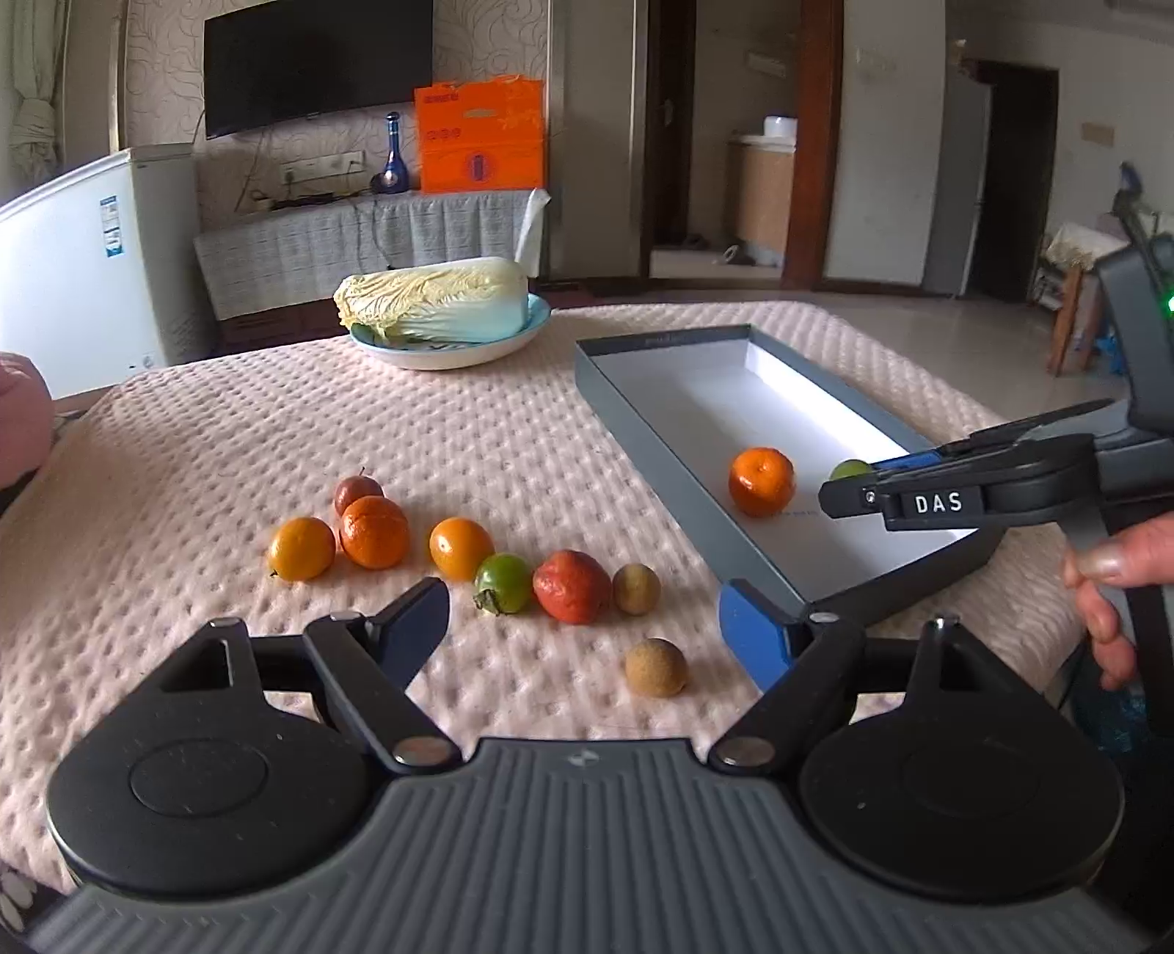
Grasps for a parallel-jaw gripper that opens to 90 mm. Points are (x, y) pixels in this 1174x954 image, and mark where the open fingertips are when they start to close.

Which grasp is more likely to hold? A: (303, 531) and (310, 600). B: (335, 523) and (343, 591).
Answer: A

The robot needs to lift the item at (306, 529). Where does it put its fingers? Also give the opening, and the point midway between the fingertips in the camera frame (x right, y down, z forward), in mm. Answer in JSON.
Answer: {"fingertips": [[285, 605], [333, 524]], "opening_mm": 65, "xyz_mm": [-147, 54, 263]}

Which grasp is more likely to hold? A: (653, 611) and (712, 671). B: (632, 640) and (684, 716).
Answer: B

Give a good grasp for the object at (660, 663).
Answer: [[625, 638], [687, 721]]

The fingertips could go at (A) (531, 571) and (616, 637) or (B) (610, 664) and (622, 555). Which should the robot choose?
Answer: A

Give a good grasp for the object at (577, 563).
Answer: [[502, 612], [613, 567]]

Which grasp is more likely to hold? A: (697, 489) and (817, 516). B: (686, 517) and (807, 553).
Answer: A

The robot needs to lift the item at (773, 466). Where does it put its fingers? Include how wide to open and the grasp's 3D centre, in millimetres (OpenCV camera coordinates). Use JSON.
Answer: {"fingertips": [[705, 475], [813, 529]], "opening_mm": 76, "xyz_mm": [101, 24, 311]}

